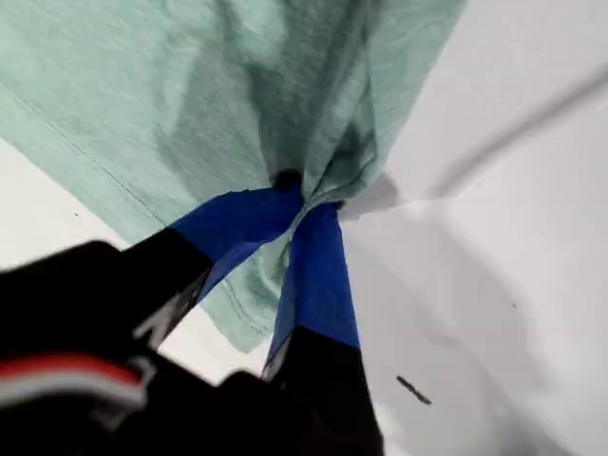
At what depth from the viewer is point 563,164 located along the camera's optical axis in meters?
0.10

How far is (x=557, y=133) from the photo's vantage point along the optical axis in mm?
98

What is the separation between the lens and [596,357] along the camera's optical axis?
0.13 m

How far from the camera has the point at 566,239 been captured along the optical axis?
0.11 m

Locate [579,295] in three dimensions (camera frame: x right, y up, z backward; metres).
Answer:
(0.071, -0.017, -0.121)

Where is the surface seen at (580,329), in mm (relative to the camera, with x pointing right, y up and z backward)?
(76, -27, -128)

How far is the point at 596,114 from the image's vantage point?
0.09 meters

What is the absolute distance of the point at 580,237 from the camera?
11.0 cm

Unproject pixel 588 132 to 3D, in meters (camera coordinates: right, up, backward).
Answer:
(0.058, 0.020, -0.095)

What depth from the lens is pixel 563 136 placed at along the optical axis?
97 millimetres

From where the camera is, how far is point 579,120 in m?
0.10

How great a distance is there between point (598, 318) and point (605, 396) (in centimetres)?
3.5

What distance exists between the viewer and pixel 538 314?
129 millimetres
